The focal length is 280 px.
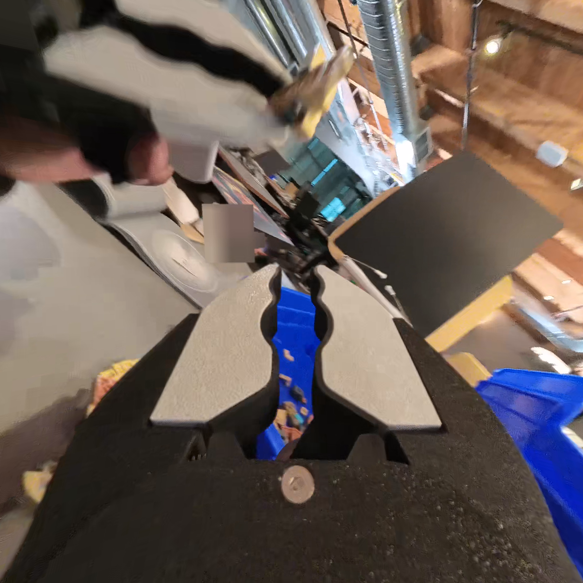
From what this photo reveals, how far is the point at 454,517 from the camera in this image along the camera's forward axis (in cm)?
4.6

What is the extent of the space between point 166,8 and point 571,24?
10.336 ft

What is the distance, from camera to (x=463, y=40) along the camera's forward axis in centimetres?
312.7

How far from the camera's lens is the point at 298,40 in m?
4.864

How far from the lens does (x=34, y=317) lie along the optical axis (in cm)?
20.5

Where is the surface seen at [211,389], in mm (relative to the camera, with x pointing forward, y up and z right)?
(71, -24, -19)

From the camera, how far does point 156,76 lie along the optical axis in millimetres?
112

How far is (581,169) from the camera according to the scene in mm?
2663

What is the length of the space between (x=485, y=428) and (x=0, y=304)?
0.892 feet

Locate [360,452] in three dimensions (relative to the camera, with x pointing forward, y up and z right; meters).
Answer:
(0.058, -0.033, 0.015)

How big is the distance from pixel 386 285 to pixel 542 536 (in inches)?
22.56

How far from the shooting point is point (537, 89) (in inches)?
112.63

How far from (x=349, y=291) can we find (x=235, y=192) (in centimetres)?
62.4

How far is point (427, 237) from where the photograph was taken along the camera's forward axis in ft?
1.991

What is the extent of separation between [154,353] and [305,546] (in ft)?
0.194

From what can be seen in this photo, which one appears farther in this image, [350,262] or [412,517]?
[350,262]

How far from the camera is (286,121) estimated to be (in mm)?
123

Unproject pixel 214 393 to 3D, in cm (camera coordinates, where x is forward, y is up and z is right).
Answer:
(7.0, -2.5, -1.8)

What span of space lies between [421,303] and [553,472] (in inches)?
14.92

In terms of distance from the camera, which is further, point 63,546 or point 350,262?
point 350,262
